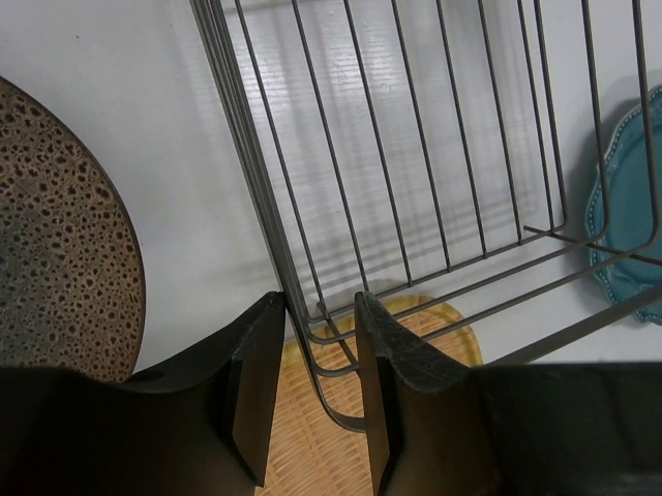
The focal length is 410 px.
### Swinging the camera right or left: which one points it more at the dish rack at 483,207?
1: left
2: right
2: right

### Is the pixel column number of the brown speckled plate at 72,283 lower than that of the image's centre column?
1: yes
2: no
1: yes

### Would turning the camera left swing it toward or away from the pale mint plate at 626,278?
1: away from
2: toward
1: away from

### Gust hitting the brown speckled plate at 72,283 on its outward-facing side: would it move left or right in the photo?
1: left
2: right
2: right

